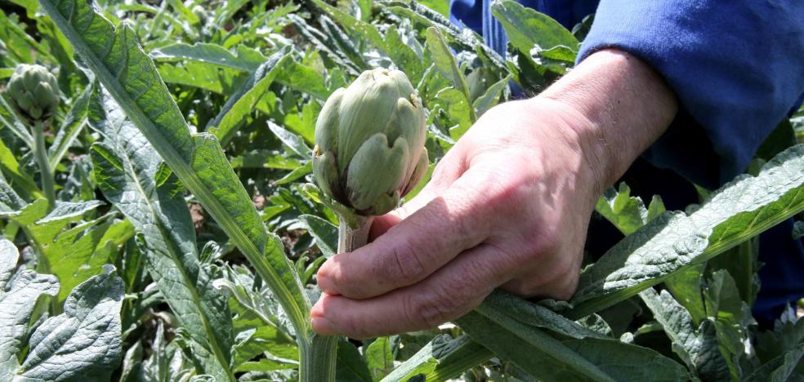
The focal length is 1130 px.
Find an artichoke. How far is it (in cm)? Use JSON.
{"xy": [370, 142], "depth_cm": 60.9}
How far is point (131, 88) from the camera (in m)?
0.635
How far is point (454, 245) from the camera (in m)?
0.657
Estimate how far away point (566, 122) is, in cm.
76.0
